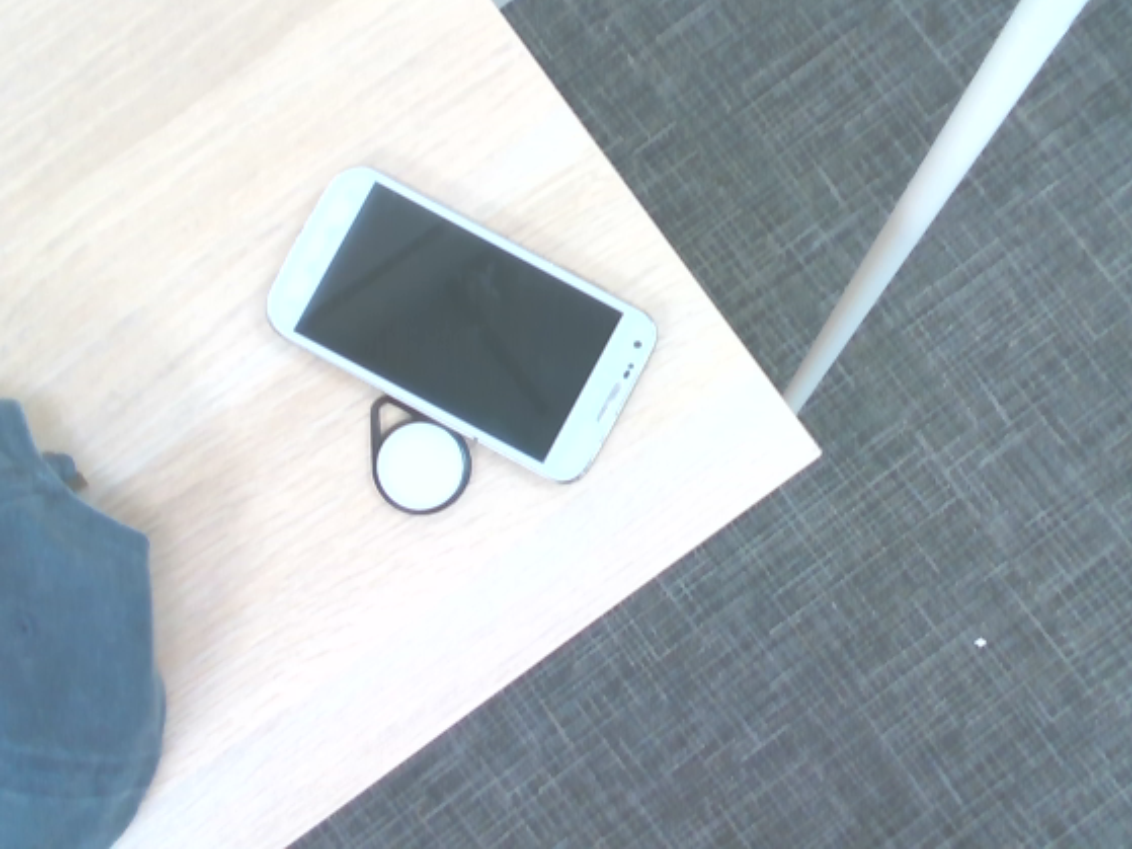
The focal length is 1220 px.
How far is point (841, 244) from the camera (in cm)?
121.6
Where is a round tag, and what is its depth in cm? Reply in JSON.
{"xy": [422, 465], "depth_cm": 44.1}
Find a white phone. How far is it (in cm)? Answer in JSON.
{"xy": [462, 325], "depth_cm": 43.5}
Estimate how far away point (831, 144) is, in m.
1.22
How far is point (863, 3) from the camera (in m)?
1.22
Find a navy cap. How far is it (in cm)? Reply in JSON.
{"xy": [61, 689], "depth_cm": 37.1}
